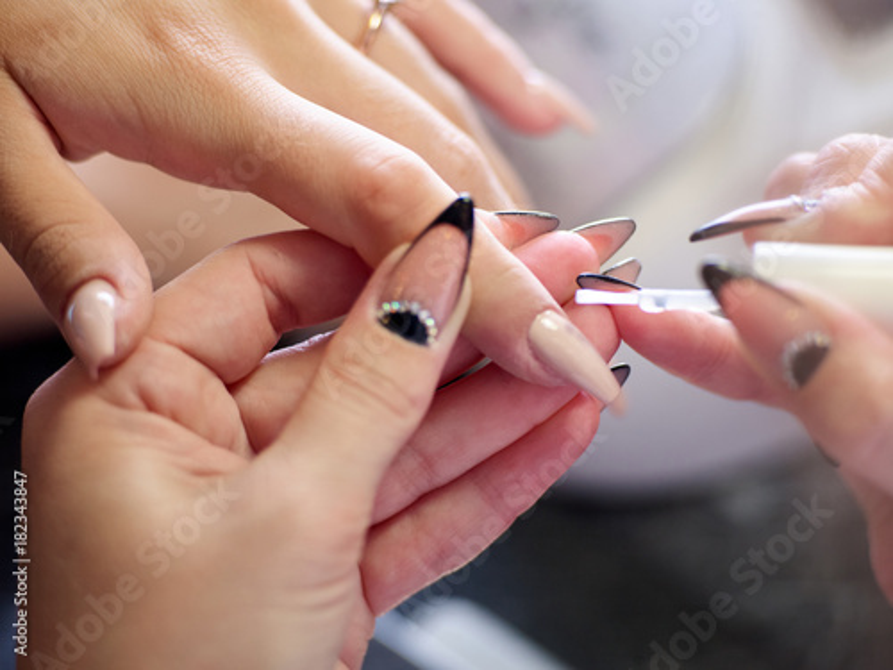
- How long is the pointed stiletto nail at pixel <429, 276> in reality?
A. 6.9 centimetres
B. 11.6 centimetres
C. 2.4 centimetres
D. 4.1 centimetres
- C
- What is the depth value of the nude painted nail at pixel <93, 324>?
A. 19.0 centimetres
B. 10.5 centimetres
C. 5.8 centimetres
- A
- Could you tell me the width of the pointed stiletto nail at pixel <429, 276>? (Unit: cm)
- 1.1 centimetres
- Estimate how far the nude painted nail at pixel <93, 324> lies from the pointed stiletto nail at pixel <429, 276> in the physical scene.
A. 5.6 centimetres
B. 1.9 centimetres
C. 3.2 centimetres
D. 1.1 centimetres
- A
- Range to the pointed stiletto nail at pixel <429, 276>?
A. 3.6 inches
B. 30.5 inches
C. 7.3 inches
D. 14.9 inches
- C
